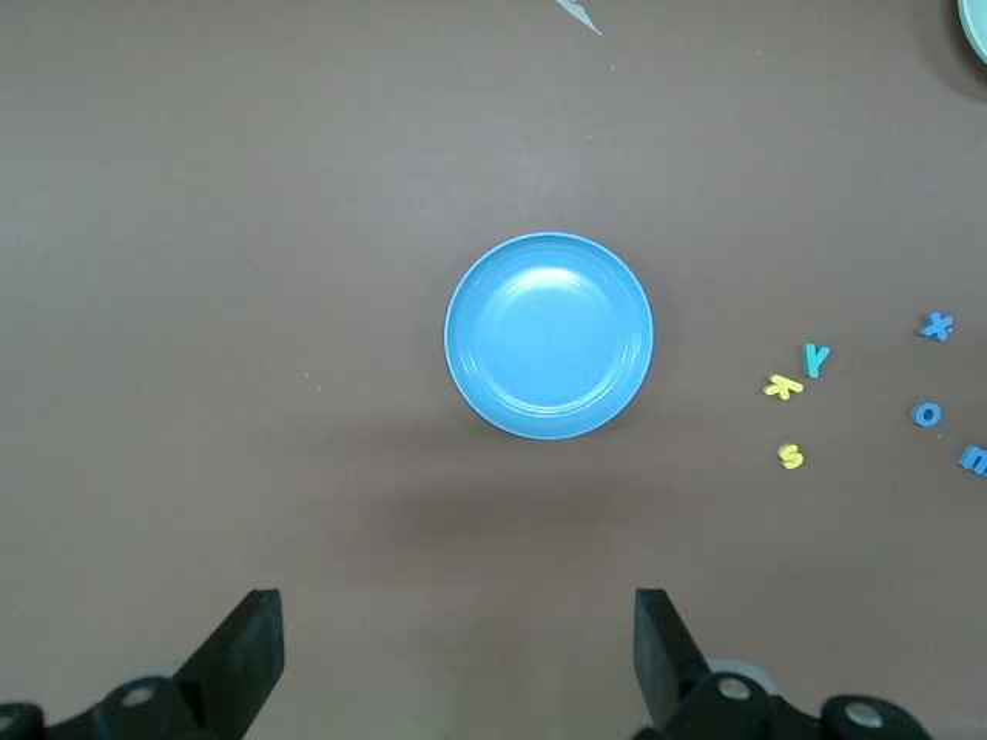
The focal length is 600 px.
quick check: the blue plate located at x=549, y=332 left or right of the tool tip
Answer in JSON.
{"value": "right"}

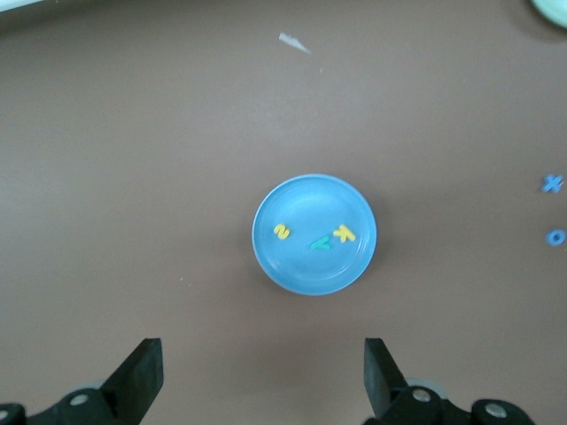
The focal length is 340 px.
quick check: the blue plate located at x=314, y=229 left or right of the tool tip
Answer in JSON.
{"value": "right"}

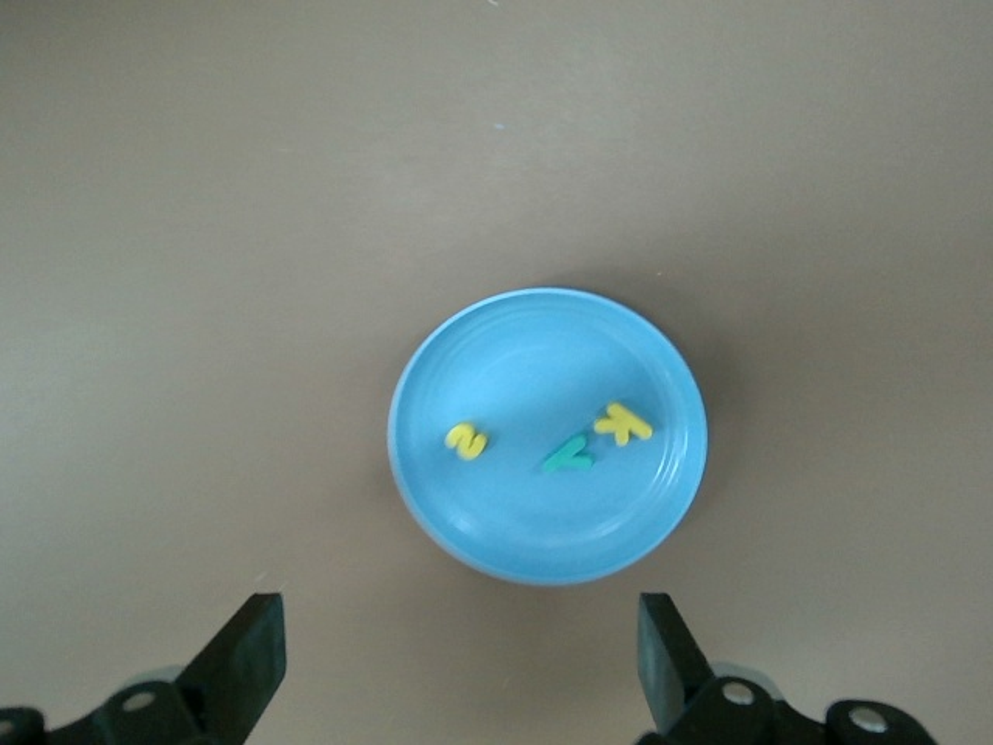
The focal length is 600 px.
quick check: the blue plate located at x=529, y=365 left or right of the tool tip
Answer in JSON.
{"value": "right"}

